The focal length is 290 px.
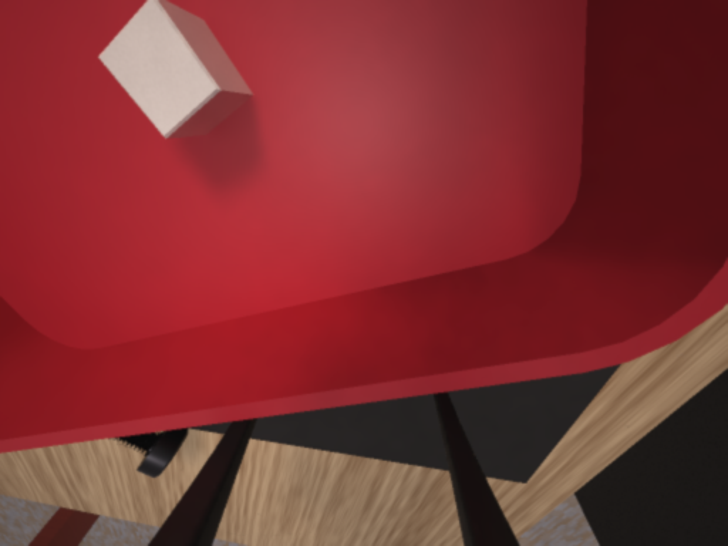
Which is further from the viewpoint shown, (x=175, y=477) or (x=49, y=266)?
(x=175, y=477)

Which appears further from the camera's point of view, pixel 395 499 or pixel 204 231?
pixel 395 499

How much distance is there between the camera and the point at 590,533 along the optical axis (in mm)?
1429

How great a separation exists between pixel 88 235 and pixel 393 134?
14.4cm

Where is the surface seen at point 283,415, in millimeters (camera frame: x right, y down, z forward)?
(-53, 94, 192)

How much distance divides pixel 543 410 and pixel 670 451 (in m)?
0.338

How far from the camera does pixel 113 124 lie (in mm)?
111

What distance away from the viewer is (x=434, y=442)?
19.4 centimetres

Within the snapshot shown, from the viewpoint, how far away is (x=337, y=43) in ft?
0.310

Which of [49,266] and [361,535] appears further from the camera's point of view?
[361,535]

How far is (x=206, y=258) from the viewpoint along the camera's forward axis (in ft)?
0.446

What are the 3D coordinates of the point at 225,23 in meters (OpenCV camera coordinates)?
(-0.045, -0.080, 0.094)

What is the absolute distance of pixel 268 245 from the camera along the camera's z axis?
13.1cm

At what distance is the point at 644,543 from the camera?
0.348 metres

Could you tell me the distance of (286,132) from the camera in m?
0.108

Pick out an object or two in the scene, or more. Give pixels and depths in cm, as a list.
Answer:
- bolt (155, 448): 18.0 cm
- block (175, 70): 8.0 cm
- bin (353, 206): 12.0 cm

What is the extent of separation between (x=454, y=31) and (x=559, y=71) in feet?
0.119

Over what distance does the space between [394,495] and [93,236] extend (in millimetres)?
262
